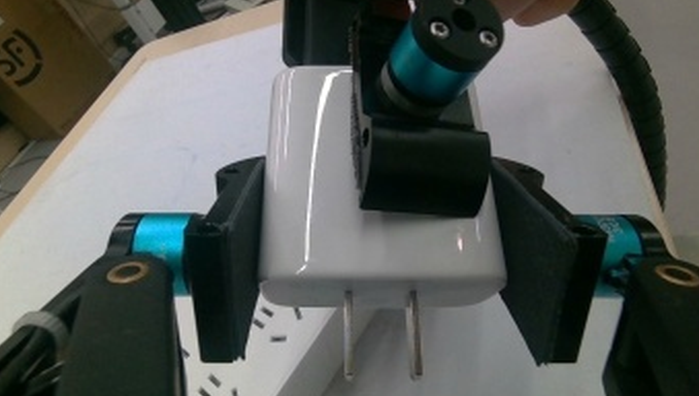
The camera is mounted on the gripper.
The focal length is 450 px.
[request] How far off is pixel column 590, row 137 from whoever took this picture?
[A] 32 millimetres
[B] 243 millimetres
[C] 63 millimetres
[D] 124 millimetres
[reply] B
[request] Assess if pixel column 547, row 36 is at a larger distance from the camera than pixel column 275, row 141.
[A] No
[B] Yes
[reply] B
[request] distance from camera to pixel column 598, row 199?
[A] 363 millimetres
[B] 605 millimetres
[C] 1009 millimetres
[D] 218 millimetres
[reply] D
